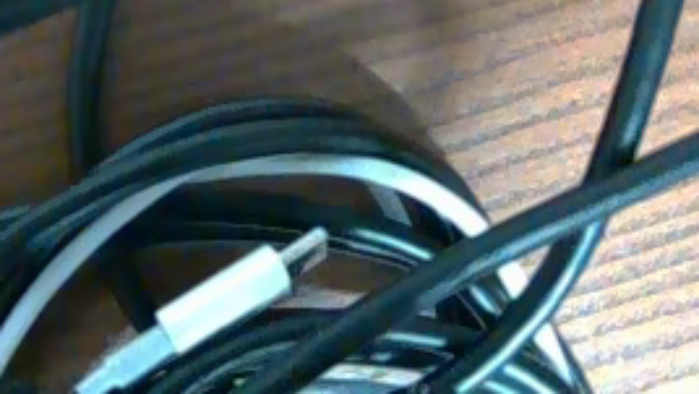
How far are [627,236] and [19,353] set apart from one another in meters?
0.097

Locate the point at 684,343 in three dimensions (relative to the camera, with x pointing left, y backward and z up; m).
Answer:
(-0.055, -0.151, -0.024)

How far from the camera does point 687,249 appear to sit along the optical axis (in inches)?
5.88

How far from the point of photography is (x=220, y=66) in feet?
0.399

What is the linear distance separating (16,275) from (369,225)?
47 millimetres

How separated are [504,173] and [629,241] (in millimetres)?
25

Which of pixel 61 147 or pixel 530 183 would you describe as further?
pixel 530 183

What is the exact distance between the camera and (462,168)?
0.135 m

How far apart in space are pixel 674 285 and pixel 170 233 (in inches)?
3.39

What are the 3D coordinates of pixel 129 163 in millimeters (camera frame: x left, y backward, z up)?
(27, -102, 4)

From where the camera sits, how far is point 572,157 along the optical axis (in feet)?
0.464

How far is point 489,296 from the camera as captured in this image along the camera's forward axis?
0.117 metres

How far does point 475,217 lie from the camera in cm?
11.9

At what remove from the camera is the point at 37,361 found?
0.117 m

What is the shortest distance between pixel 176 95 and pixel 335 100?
0.024 m

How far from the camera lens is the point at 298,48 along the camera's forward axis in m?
0.125

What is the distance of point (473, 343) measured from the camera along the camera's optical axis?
11.7cm

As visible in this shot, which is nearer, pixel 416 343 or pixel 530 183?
pixel 416 343

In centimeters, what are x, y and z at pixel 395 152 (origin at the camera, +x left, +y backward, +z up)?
(-0.6, -11.6, 0.6)
